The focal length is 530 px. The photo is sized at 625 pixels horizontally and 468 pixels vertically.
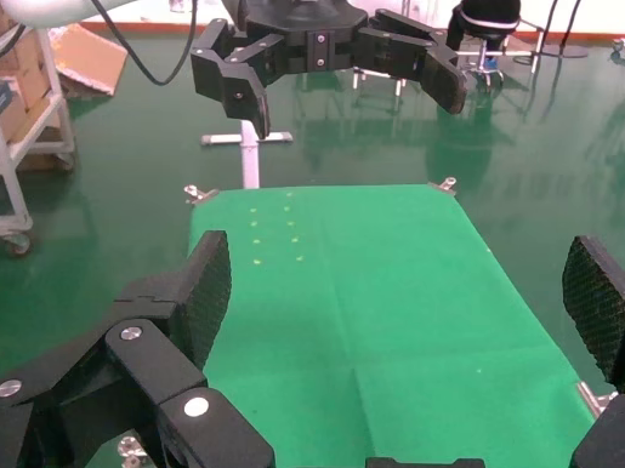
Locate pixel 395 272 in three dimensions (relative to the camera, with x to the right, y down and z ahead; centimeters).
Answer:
(15.0, 6.8, 94.6)

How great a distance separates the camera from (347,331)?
833 mm

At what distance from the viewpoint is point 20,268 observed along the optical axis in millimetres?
1914

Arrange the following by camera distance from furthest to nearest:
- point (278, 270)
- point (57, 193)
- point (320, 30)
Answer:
1. point (57, 193)
2. point (278, 270)
3. point (320, 30)

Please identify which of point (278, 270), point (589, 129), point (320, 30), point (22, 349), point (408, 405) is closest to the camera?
point (320, 30)

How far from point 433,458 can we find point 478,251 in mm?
447

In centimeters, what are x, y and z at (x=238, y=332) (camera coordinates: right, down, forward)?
(-11.2, 15.4, 84.5)

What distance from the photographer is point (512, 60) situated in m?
4.08

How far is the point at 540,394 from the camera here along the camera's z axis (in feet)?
2.34

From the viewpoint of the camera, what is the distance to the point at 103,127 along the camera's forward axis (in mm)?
2854

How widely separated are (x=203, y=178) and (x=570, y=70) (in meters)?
3.06

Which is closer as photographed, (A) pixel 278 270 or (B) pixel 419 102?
(A) pixel 278 270

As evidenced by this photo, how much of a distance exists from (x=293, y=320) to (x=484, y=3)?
10.256ft

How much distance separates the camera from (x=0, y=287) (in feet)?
6.00

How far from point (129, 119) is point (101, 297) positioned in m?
1.45

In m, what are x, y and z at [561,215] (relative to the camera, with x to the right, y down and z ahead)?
(1.134, -0.085, 2.302)

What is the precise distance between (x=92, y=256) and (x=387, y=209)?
4.111 ft

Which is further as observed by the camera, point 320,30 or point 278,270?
point 278,270

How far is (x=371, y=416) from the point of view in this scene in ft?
2.31

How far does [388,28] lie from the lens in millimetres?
328

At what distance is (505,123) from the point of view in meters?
3.10

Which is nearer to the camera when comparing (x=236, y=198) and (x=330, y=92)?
(x=236, y=198)

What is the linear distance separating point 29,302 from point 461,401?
1.51 meters
